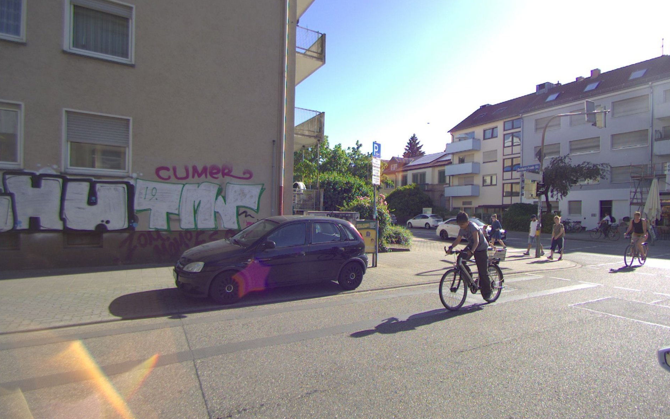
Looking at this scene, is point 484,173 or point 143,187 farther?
point 484,173

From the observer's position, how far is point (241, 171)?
407 inches

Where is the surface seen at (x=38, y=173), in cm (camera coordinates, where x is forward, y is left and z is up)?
(803, 680, 80)

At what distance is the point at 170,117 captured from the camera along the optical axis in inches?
371

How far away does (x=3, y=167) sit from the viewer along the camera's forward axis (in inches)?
303

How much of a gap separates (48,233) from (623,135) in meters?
39.5

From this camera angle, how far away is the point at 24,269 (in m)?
7.74

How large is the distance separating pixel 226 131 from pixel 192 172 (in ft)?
4.89

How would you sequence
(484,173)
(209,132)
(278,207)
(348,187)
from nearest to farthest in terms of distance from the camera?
(209,132), (278,207), (348,187), (484,173)

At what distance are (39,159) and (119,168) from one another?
1.56 metres

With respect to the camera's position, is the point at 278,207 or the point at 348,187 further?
the point at 348,187

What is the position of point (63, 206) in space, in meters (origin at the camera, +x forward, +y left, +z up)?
(8.26, 6.40, 0.07)

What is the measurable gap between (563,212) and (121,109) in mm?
37940

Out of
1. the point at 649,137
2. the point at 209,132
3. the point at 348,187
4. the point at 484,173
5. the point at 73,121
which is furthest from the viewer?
the point at 484,173

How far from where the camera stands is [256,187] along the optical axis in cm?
1058

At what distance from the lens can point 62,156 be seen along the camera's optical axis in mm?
8318

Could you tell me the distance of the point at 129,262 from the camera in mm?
8931

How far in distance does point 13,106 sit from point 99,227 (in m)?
3.10

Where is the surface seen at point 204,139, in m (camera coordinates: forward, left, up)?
(9.81, 3.68, 1.89)

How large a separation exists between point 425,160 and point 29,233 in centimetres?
4992

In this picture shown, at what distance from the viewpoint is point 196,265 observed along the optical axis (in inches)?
224

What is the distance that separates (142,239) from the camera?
910 centimetres

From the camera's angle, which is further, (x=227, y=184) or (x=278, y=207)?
(x=278, y=207)
